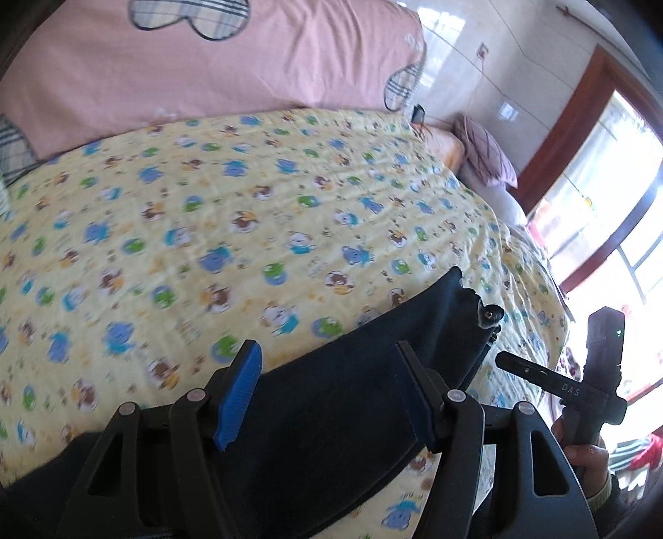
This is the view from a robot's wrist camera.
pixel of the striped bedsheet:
no striped bedsheet visible
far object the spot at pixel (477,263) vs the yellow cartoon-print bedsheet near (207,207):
the spot at pixel (477,263)
